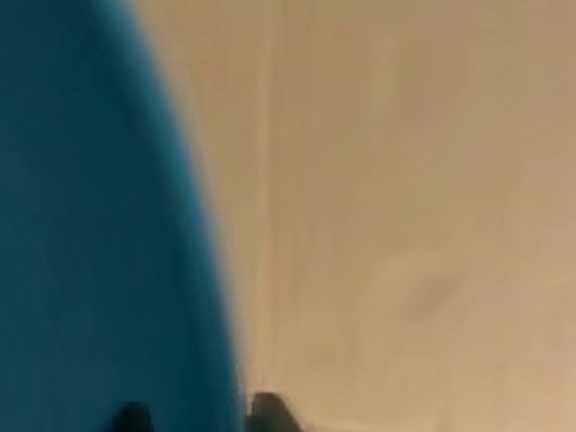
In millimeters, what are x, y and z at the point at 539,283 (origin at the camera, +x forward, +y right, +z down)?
(380, 117, 32)

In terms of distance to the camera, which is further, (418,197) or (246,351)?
(246,351)

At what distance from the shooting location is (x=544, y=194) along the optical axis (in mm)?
374

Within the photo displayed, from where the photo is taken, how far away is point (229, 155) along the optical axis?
416 millimetres

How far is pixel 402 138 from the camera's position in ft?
1.275

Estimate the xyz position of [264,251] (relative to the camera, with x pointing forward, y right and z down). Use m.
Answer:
(0.418, -0.014, 0.019)

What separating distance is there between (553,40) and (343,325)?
0.567ft

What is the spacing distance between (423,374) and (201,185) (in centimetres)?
15.3

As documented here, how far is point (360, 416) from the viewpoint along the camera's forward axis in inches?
16.39

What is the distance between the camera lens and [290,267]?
1.363 feet

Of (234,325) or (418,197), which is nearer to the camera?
(418,197)

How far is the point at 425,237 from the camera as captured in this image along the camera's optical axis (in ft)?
1.288

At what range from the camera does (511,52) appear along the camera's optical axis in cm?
36.8

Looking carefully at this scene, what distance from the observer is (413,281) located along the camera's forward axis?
39.7 centimetres

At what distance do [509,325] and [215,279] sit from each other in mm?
153

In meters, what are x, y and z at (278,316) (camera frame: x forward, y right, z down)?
(0.421, -0.007, 0.055)

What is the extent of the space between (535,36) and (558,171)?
0.063 m

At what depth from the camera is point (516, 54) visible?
0.368 meters

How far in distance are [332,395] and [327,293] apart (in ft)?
0.185

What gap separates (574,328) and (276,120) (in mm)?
176
